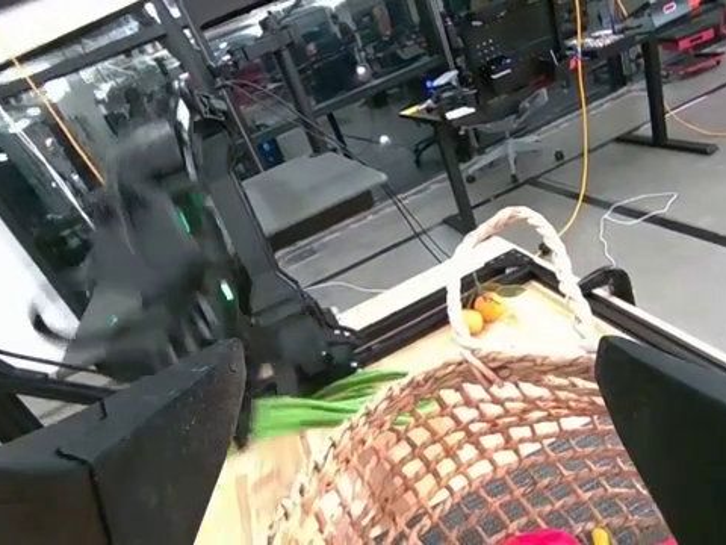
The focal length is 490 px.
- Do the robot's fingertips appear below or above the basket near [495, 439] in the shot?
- above
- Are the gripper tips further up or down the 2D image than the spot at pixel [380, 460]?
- up
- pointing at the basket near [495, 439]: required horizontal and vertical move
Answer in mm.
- 87 millimeters to the right, 229 millimeters down
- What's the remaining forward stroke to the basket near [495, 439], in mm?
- 250 millimeters
